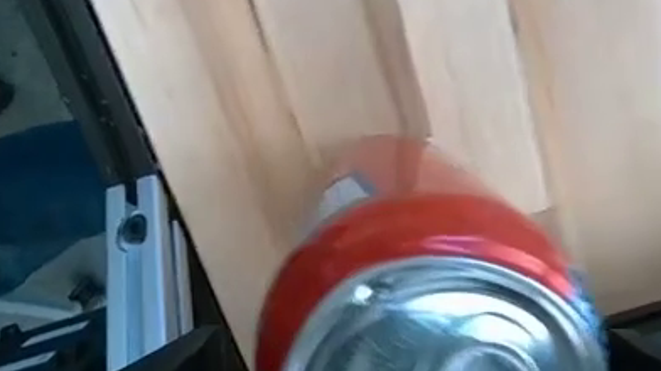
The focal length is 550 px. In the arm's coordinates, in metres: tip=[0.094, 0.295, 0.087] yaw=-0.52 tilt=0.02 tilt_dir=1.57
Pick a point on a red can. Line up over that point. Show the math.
Red can: pixel (430, 358)
Going straight down, the gripper lands at: (429, 347)
Error right in the image ≈ -0.002 m
Error up in the image ≈ 0.010 m (measured parallel to the ground, though from here the point appears below the landing spot)
Image right, in the arm's axes = (cos(yaw), sin(yaw)) = (cos(-0.52), sin(-0.52)) = (0.868, -0.497)
Image up, in the arm's axes = (-sin(yaw), cos(yaw)) = (0.497, 0.868)
Move = error right · image right + error up · image up = -0.002 · (0.868, -0.497) + 0.010 · (0.497, 0.868) = (0.003, 0.010) m
Goal = tip + move = (0.094, 0.295) + (0.003, 0.010) = (0.097, 0.305) m
Length of the move = √(0.003² + 0.010²) = 0.010 m
Already lined up (within 0.02 m)? 0.010 < 0.02, so yes
